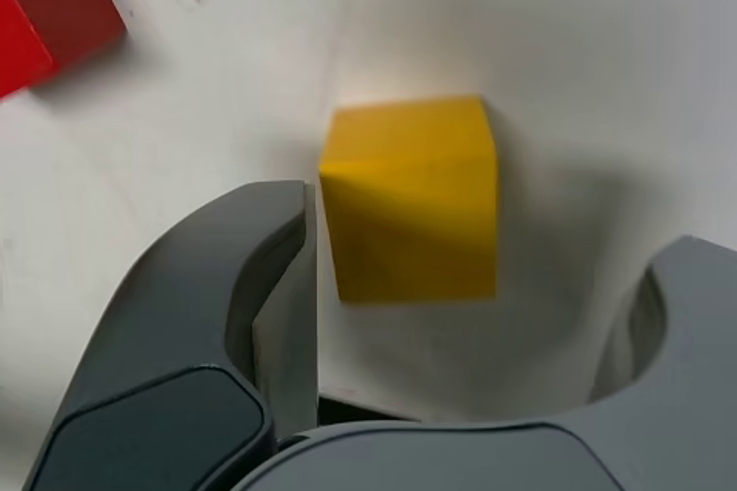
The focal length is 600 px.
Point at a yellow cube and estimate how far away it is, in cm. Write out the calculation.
Pixel: (410, 167)
Opposite edges: (325, 205), (497, 196)
Apparent size = √((497 - 325)² + (205 - 196)²) = 172 px
Real size ≈ 3.7 cm
Distance = focal length · real size / apparent size = 600 · 3.7 / 172 = 12.9 cm
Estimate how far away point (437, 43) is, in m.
0.154
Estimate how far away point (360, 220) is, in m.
0.133
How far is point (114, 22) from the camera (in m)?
0.159
